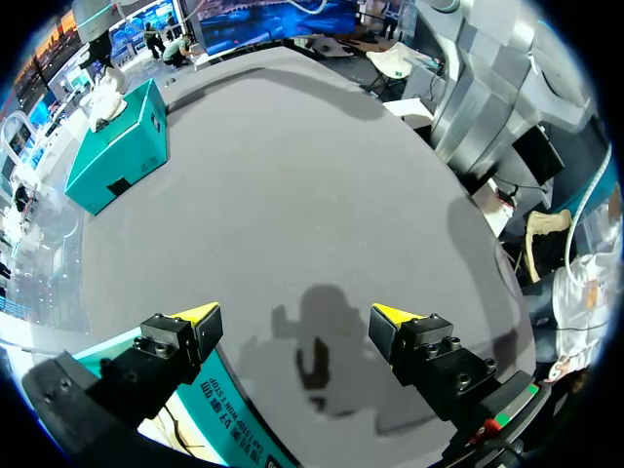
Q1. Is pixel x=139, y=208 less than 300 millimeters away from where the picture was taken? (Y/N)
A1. N

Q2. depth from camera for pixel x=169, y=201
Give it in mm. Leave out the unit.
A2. 368

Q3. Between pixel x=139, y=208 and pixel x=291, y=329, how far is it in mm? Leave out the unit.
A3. 422

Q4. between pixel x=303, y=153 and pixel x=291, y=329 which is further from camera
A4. pixel x=303, y=153

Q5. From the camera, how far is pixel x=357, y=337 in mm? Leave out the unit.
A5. 277

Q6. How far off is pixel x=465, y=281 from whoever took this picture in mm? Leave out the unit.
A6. 302

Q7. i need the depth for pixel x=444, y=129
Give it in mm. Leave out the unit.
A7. 608

